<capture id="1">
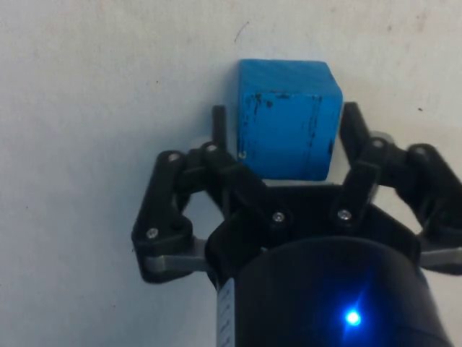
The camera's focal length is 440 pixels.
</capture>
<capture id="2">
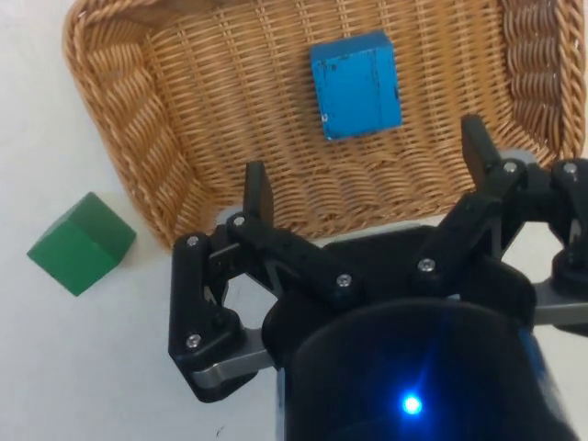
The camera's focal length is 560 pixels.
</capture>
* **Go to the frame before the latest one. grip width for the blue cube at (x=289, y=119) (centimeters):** 5.0
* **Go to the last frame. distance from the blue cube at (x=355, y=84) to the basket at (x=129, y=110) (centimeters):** 15.1
